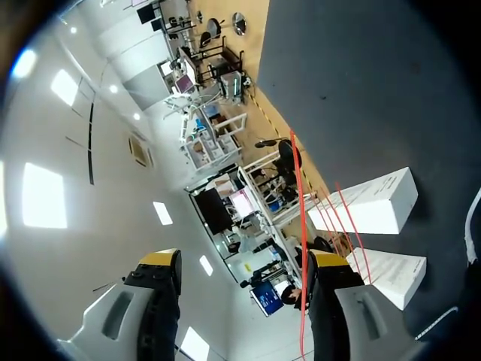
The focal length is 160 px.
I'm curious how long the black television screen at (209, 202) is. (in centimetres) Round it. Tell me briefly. 62 cm end to end.
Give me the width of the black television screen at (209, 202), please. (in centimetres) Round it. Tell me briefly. 33 cm or so.
